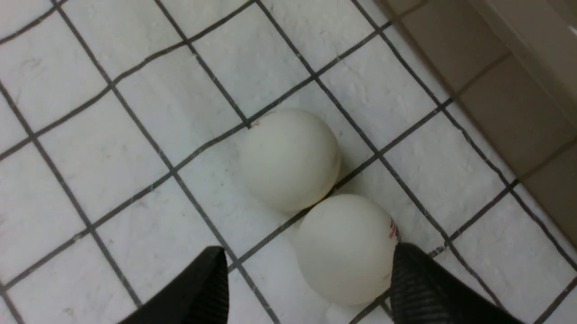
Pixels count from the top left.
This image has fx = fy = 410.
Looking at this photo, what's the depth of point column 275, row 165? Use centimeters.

14.8

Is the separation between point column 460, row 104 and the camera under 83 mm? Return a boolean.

False

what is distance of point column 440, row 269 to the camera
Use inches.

3.8

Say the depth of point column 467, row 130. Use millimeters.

192

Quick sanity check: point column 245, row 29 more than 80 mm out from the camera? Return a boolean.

True

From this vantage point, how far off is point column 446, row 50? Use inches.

6.4

